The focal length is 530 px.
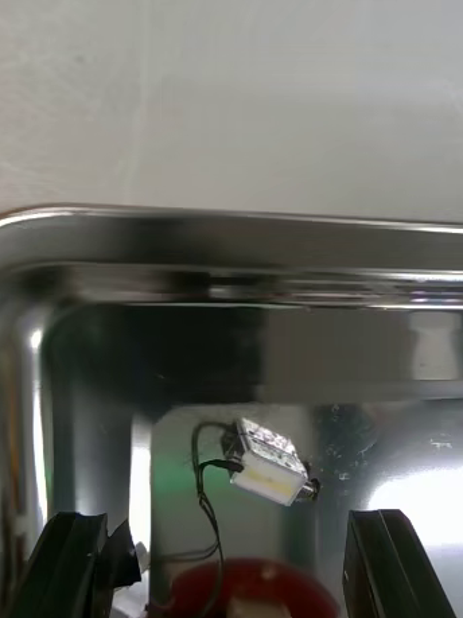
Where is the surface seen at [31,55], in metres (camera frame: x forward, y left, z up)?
(0.121, 0.047, 0.060)

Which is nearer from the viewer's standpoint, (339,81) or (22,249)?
(22,249)

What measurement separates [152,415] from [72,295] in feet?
0.136

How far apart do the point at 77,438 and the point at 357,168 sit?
10.7 cm

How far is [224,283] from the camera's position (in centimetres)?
14.0

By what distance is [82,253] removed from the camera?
106 millimetres

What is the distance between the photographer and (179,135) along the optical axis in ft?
0.432

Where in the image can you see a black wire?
(205, 500)

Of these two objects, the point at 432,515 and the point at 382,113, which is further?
the point at 432,515

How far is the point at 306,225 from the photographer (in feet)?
0.359

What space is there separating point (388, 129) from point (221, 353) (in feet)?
0.250

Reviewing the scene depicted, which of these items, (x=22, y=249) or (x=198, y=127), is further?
(x=198, y=127)

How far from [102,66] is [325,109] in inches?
2.24

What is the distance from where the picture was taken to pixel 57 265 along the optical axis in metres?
0.107

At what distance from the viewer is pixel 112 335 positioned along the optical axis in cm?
14.3

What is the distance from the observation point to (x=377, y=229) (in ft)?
0.368

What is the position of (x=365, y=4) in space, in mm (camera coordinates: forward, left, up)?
(129, -34, 77)

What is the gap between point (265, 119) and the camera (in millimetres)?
134
